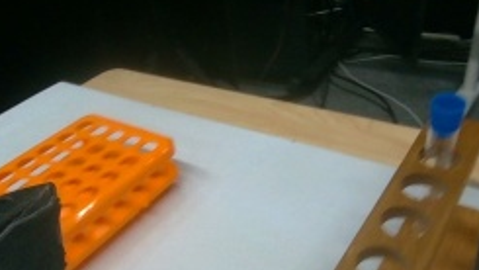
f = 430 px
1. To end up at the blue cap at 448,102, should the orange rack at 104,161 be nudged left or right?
right
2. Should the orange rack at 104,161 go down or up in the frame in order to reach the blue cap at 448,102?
up
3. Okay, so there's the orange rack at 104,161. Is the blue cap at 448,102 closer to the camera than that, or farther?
closer
